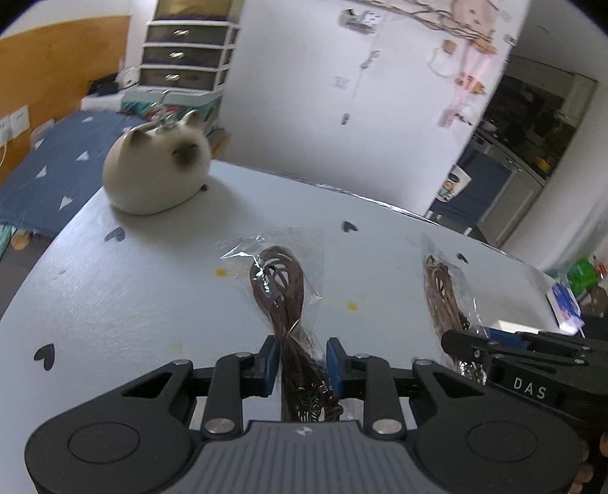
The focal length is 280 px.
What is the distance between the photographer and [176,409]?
2.76 inches

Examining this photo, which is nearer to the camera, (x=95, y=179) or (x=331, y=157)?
(x=95, y=179)

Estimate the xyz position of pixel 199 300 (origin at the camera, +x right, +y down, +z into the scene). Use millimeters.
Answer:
(-112, 24, 292)

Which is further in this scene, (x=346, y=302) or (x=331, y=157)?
(x=331, y=157)

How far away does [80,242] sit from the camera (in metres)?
0.286

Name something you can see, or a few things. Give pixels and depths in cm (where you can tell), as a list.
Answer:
- white table (133, 296): 26.7 cm
- blue mattress (49, 167)
- cream cat plush (158, 171): 31.5 cm

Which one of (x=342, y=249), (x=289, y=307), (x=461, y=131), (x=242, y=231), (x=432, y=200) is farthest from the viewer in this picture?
(x=432, y=200)

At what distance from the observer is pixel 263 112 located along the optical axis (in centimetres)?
110.8

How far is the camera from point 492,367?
12.6 centimetres

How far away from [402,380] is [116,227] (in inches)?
15.03

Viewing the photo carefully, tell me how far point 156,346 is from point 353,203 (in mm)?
421

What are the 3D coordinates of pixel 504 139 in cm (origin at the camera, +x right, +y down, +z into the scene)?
(218.2, -150.1, 222.7)

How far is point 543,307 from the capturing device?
20.25 inches

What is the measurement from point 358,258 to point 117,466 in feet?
1.306

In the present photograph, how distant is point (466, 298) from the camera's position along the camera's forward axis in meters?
0.433

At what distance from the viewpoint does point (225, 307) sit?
0.297m

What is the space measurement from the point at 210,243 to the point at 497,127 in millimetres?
3499

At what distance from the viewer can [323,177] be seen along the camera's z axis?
1337 mm
